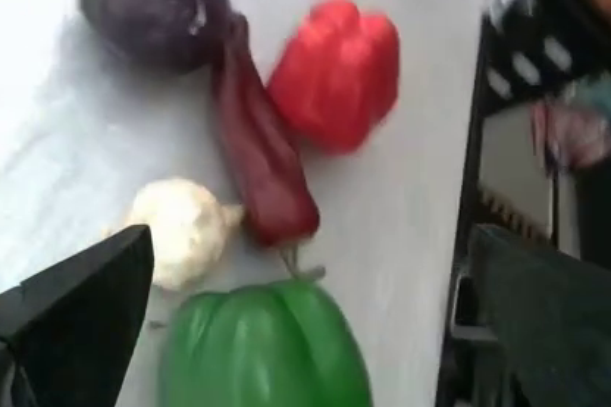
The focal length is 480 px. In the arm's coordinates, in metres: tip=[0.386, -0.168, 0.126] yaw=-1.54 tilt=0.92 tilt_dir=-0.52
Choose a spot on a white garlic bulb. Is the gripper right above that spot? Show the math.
White garlic bulb: pixel (178, 227)
Spot straight below the gripper: (125, 304)
Offset right in the picture ~ 0.003 m
Offset up in the picture ~ 0.025 m
Picture right, in the arm's axes = (cos(yaw), sin(yaw)) = (cos(-1.54), sin(-1.54)) = (0.031, -1.000)
Picture up, in the arm's axes = (-sin(yaw), cos(yaw)) = (1.000, 0.031)
Move = offset right * picture right + offset up * picture up = 0.003 * (0.031, -1.000) + 0.025 * (1.000, 0.031) = (0.025, -0.002) m
Target = tip + move = (0.386, -0.168) + (0.025, -0.002) = (0.411, -0.170) m
Distance to move = sqrt(0.025**2 + (-0.002)**2) = 0.025 m
Lined up (within 0.02 m)? 0.025 >= 0.02, so no
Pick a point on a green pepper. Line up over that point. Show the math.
Green pepper: pixel (263, 360)
Spot straight below the gripper: (125, 304)
Offset right in the picture ~ 0.026 m
Offset up in the picture ~ -0.023 m
Picture right, in the arm's axes = (cos(yaw), sin(yaw)) = (cos(-1.54), sin(-1.54)) = (0.031, -1.000)
Picture up, in the arm's axes = (-sin(yaw), cos(yaw)) = (1.000, 0.031)
Move = offset right * picture right + offset up * picture up = 0.026 * (0.031, -1.000) + (-0.023) * (1.000, 0.031) = (-0.022, -0.027) m
Target = tip + move = (0.386, -0.168) + (-0.022, -0.027) = (0.364, -0.195) m
Distance to move = sqrt((-0.022)**2 + (-0.027)**2) = 0.035 m
Already lined up (within 0.02 m)? 0.035 >= 0.02, so no
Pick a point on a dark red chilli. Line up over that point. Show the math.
Dark red chilli: pixel (259, 147)
Spot straight below the gripper: (125, 304)
Offset right in the picture ~ 0.044 m
Offset up in the picture ~ 0.072 m
Picture right, in the arm's axes = (cos(yaw), sin(yaw)) = (cos(-1.54), sin(-1.54)) = (0.031, -1.000)
Picture up, in the arm's axes = (-sin(yaw), cos(yaw)) = (1.000, 0.031)
Move = offset right * picture right + offset up * picture up = 0.044 * (0.031, -1.000) + 0.072 * (1.000, 0.031) = (0.073, -0.042) m
Target = tip + move = (0.386, -0.168) + (0.073, -0.042) = (0.459, -0.210) m
Distance to move = sqrt(0.073**2 + (-0.042)**2) = 0.084 m
Already lined up (within 0.02 m)? 0.084 >= 0.02, so no
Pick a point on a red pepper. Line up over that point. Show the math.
Red pepper: pixel (337, 71)
Spot straight below the gripper: (125, 304)
Offset right in the picture ~ 0.065 m
Offset up in the picture ~ 0.104 m
Picture right, in the arm's axes = (cos(yaw), sin(yaw)) = (cos(-1.54), sin(-1.54)) = (0.031, -1.000)
Picture up, in the arm's axes = (-sin(yaw), cos(yaw)) = (1.000, 0.031)
Move = offset right * picture right + offset up * picture up = 0.065 * (0.031, -1.000) + 0.104 * (1.000, 0.031) = (0.106, -0.062) m
Target = tip + move = (0.386, -0.168) + (0.106, -0.062) = (0.492, -0.230) m
Distance to move = sqrt(0.106**2 + (-0.062)**2) = 0.123 m
Already lined up (within 0.02 m)? 0.123 >= 0.02, so no
